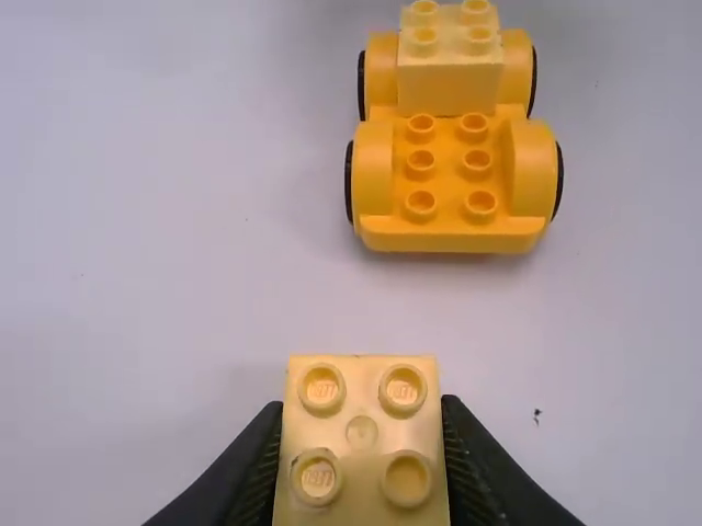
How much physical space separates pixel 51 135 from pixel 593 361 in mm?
228

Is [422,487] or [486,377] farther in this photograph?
[486,377]

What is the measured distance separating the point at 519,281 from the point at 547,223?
0.069 ft

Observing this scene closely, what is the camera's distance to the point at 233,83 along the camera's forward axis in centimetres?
19.5

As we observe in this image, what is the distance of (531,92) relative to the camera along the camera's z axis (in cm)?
14.6

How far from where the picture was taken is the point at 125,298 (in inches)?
5.44

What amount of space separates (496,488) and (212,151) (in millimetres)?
158

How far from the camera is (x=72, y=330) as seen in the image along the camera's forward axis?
0.438 feet

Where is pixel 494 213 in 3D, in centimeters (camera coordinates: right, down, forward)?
(3.6, -1.4, 11.4)

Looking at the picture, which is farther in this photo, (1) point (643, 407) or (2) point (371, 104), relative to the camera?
(2) point (371, 104)

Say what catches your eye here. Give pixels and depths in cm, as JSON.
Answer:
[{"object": "pale yellow block", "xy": [362, 439], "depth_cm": 8.4}]

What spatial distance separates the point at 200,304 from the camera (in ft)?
0.44

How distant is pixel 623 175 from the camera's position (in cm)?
14.9

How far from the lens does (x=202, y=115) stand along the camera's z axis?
0.18 m

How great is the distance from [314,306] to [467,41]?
3.57 inches

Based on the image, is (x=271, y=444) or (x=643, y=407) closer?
(x=271, y=444)

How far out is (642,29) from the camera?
0.629 feet

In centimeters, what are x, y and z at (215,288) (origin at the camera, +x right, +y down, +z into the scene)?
(-4.7, 0.7, 13.7)
